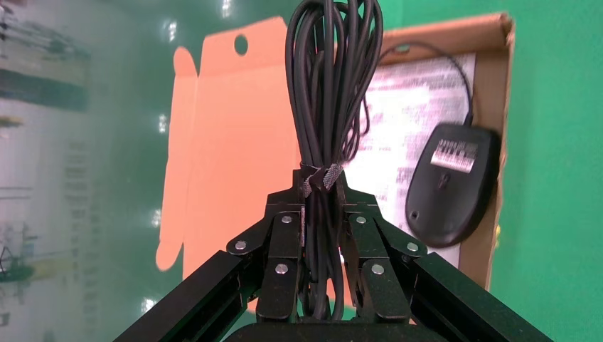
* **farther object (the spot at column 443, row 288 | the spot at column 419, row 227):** the spot at column 419, row 227
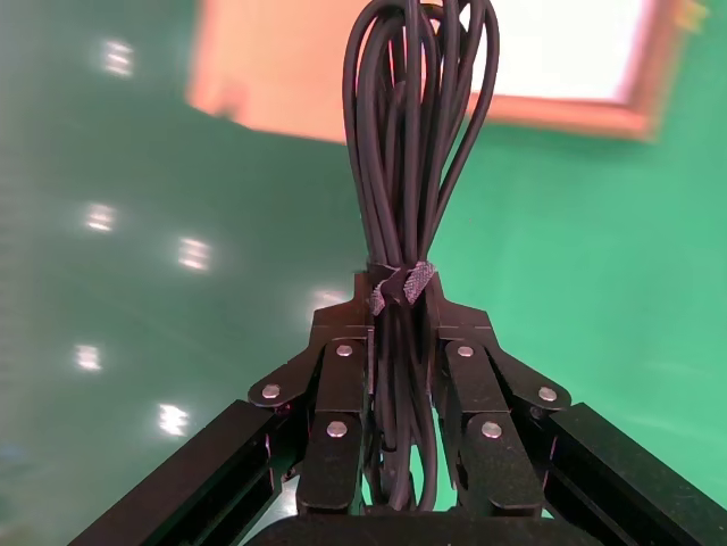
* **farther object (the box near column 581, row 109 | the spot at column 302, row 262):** the spot at column 302, row 262
